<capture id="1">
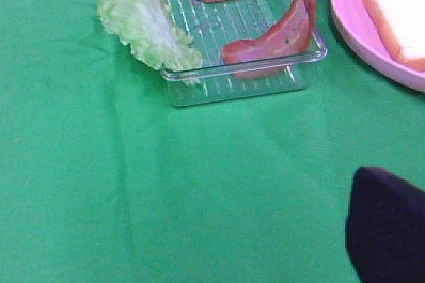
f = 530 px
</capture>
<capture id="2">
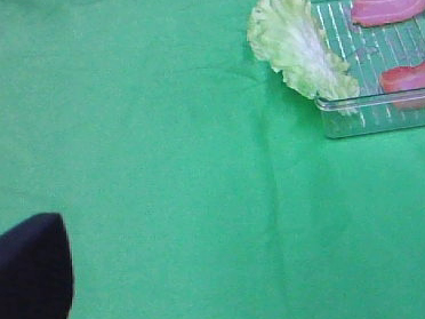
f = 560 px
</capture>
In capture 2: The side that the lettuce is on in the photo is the right.
